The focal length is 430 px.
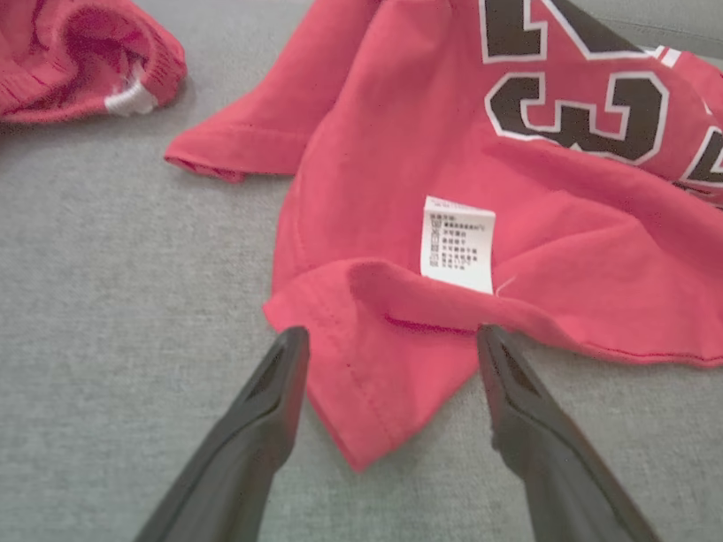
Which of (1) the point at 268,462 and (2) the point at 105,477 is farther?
(2) the point at 105,477

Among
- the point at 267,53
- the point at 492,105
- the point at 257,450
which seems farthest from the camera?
the point at 267,53

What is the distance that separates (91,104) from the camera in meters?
0.193

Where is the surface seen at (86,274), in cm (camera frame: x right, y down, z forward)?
(-9.8, 0.2, 15.9)

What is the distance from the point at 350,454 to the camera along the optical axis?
12.2cm

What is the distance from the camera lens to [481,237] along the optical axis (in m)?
0.156

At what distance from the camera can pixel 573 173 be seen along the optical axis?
0.191m

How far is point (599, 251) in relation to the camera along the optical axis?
0.166 m

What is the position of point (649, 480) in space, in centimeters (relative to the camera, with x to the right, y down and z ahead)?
(9.8, 7.1, 13.3)

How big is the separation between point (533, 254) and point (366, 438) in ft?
0.314

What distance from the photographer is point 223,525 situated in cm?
5.9

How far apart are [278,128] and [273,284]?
2.65 inches

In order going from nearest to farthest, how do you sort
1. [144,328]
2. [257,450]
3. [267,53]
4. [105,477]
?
[257,450] → [105,477] → [144,328] → [267,53]

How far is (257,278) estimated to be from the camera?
16.3cm

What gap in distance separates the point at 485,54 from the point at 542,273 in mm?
107

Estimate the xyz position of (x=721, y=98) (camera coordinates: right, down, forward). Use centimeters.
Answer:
(24.0, -11.6, 27.2)

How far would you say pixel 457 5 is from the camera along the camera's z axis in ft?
0.619

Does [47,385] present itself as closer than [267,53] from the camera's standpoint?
Yes

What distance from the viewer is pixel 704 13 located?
49.9 centimetres

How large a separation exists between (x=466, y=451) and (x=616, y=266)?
95mm

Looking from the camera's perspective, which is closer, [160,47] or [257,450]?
[257,450]

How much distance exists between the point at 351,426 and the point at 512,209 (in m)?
0.121

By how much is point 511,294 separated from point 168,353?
121 mm
